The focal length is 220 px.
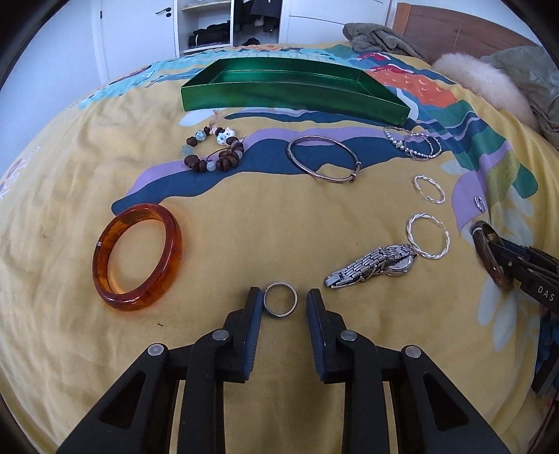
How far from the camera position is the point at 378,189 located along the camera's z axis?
0.544ft

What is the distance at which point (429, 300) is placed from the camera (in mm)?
111

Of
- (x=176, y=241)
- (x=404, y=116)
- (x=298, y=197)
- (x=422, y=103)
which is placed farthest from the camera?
(x=422, y=103)

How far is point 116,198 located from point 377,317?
0.700ft

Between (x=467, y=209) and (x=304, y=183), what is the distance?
0.566ft

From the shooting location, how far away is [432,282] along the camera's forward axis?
0.388ft

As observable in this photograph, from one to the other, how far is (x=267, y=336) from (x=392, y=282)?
8.1cm

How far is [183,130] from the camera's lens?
193 millimetres

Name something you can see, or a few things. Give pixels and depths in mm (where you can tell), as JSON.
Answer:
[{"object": "rhinestone chain", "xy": [415, 145]}, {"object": "yellow patterned bedspread", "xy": [244, 223], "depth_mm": 134}, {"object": "amber bangle", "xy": [138, 304]}, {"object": "bead bracelet", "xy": [217, 157]}, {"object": "watch", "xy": [374, 267], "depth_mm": 122}, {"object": "silver bangle", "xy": [353, 174]}]

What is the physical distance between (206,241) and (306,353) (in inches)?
3.41

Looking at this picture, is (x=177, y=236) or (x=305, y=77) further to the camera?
(x=305, y=77)

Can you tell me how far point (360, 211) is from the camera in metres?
0.150

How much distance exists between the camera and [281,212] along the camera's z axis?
14.1 centimetres

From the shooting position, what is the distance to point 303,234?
0.440ft

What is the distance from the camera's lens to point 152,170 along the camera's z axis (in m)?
0.157

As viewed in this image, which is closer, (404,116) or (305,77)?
(404,116)

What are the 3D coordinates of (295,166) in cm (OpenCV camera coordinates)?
(0.9, -5.8, 16.8)

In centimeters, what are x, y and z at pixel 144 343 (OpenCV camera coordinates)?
(-7.7, 5.8, 8.9)
